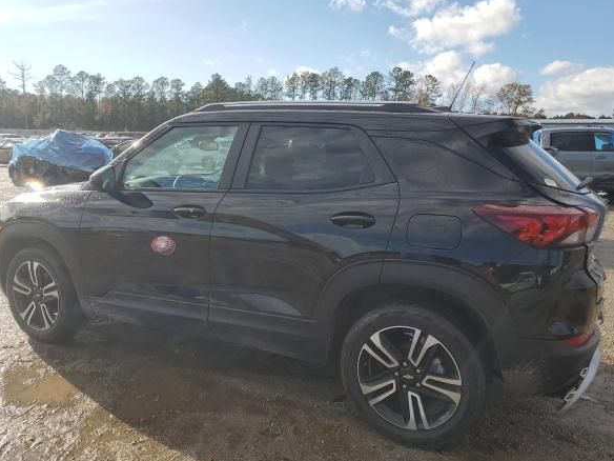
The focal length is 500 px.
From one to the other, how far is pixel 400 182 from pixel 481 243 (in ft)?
1.78

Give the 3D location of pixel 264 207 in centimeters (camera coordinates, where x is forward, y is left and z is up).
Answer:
(300, 26, 14)

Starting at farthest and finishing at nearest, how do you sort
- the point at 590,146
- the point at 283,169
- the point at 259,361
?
the point at 590,146
the point at 259,361
the point at 283,169

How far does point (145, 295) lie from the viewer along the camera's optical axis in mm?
3400

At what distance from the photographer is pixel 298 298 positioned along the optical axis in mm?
2920

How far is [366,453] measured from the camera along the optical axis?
2.72 metres

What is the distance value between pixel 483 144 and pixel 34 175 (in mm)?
13363

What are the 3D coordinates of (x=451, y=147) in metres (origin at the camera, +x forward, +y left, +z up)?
(2.69, -0.78, 0.44)

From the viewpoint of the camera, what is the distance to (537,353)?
8.18 feet

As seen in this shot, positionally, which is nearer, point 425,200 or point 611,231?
point 425,200

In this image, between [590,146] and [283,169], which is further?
[590,146]

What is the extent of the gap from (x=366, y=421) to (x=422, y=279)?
3.19 feet

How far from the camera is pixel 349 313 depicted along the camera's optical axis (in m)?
2.93

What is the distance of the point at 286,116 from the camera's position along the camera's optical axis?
3148 mm

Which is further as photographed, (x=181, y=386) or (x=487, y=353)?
(x=181, y=386)

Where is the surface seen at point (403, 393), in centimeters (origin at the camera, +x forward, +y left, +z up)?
(277, -53, -90)

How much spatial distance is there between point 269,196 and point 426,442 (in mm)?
1652

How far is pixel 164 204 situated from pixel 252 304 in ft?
2.98

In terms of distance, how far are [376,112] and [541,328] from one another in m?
1.48

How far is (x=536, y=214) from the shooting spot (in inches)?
95.5

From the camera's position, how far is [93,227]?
11.5 feet

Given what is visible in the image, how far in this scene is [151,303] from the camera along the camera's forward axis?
133 inches

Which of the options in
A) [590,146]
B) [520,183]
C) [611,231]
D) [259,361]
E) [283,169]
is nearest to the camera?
[520,183]
